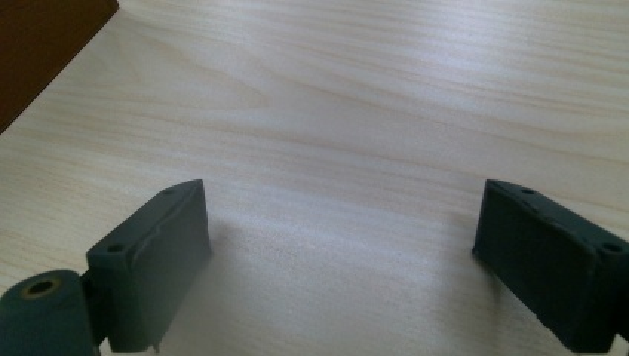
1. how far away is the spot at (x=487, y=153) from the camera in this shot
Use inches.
It's 4.6 inches away.
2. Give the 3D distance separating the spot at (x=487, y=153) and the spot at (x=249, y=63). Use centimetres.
About 10.2 centimetres, straight-line.
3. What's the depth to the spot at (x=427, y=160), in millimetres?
It's 116 millimetres away.
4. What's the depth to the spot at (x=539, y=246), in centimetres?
6.9 centimetres from the camera.
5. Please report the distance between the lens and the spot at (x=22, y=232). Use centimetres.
Depth: 10.4 centimetres.
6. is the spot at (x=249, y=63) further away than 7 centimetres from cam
Yes.
